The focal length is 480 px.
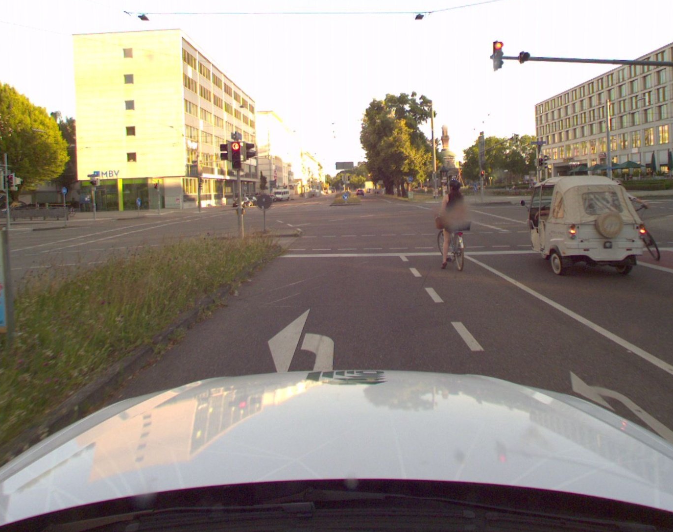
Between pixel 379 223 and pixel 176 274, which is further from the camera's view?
pixel 379 223

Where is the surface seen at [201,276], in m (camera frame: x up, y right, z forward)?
(-0.13, -1.98, 7.06)

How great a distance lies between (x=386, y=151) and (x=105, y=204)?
36258 millimetres

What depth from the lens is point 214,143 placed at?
72414 mm

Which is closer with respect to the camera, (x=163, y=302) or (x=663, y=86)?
(x=163, y=302)

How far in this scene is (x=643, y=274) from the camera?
27.3 feet

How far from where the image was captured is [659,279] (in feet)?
25.9

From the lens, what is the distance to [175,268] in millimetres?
7123

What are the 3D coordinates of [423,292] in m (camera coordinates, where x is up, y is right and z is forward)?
(-0.36, 1.30, 7.23)

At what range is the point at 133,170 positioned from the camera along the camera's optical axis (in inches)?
2345

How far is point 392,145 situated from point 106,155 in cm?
3781

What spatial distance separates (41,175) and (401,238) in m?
58.7

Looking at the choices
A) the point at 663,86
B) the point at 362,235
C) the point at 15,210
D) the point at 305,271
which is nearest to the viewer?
the point at 305,271

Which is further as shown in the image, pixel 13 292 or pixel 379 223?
pixel 379 223

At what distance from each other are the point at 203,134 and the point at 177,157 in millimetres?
9562

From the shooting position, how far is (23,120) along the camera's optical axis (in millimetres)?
52421

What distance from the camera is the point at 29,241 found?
859 inches

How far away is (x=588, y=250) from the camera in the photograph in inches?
315

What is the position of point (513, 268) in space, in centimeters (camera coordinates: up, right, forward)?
(-2, 342, 928)

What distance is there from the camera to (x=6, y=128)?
169 ft

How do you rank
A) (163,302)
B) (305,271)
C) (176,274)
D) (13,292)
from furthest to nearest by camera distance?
(305,271)
(176,274)
(163,302)
(13,292)

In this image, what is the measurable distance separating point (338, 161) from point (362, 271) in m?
44.3

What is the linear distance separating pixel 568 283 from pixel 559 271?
89 cm
